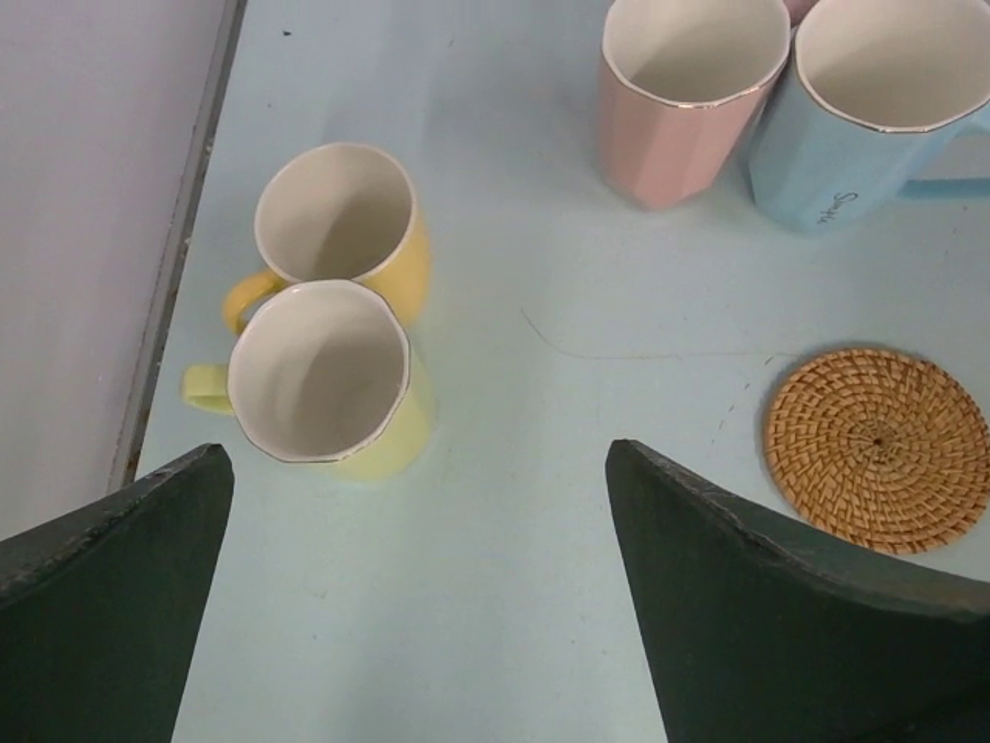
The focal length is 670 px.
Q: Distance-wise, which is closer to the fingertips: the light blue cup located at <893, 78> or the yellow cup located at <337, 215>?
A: The answer is the yellow cup.
